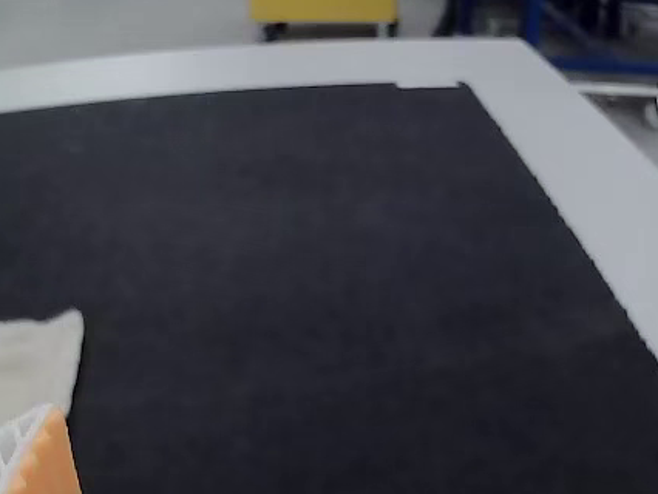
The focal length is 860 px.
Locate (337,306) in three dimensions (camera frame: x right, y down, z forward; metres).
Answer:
(0.005, 0.035, 0.510)

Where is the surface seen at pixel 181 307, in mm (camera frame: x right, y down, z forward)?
(-90, 36, 512)

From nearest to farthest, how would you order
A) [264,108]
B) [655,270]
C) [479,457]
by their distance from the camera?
[479,457] → [655,270] → [264,108]

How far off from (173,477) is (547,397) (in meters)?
0.193

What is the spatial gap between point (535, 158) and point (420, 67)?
1.011 ft

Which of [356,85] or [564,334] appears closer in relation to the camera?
[564,334]

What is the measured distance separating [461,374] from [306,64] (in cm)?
64.9

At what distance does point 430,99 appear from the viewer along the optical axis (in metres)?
0.875

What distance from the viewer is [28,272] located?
557mm

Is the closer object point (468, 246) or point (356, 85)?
point (468, 246)

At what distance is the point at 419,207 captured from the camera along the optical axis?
63.3 centimetres

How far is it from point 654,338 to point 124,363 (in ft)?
1.000

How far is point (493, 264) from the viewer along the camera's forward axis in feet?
1.811

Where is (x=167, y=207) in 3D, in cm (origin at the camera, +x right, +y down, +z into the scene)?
(-12.5, -3.1, 64.7)

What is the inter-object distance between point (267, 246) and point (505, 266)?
0.528 feet

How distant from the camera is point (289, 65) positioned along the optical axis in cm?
101.5

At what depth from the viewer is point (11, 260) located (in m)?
0.576

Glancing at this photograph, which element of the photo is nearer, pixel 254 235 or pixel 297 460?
pixel 297 460

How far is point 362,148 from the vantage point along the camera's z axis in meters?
0.747

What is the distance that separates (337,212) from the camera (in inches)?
24.73

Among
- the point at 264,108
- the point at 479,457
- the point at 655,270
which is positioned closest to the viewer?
the point at 479,457

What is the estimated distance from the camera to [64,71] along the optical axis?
1.060 metres

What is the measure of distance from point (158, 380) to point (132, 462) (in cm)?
6.6
